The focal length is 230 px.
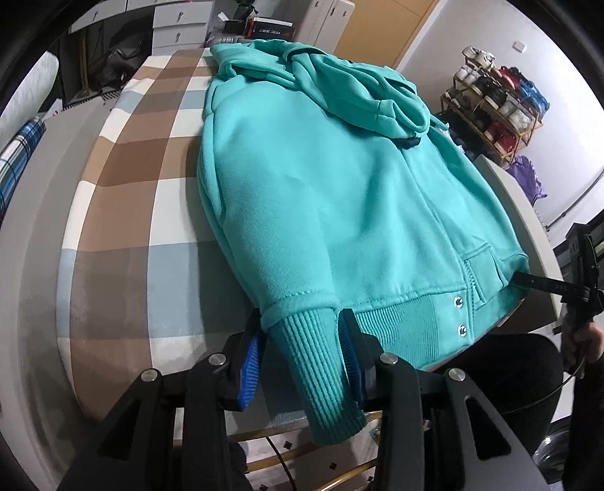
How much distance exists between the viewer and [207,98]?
0.576 feet

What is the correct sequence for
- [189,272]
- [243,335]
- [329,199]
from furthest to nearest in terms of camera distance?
[329,199]
[189,272]
[243,335]

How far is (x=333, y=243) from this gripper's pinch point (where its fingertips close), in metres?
0.046

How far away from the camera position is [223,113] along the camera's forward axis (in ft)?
0.483

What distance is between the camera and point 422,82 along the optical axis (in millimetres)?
1358

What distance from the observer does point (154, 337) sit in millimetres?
93

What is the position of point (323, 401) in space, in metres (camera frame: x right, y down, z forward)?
(0.008, 0.053, 0.074)

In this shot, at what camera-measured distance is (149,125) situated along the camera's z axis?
0.147m

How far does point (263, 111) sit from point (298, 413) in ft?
0.703

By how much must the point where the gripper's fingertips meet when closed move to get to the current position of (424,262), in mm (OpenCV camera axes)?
(80, -31, 8)

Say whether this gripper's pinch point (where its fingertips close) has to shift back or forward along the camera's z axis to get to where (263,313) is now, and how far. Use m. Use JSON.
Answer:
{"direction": "back", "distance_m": 0.038}

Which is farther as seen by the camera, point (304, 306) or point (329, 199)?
point (329, 199)

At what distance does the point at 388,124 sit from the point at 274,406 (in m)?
0.243

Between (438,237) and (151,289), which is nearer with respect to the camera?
(151,289)

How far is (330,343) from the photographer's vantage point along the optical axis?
8.4cm

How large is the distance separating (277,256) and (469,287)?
0.455 feet

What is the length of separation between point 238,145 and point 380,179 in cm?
10.6

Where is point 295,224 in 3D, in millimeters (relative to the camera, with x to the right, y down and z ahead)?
(-3, -14, 103)

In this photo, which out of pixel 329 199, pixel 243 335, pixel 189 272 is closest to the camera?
pixel 243 335

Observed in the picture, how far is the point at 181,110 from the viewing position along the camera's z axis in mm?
165

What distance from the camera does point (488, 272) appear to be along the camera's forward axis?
15.2 centimetres

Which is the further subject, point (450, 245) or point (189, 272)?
point (450, 245)

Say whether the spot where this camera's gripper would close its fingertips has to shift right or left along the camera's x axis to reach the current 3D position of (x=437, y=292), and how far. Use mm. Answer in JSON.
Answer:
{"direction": "right", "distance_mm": 86}

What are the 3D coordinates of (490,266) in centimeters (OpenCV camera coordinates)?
(16.3, 0.9, 15.4)

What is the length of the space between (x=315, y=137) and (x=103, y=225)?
0.169m

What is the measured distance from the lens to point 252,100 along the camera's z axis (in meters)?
0.167

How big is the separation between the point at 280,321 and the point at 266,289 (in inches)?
0.56
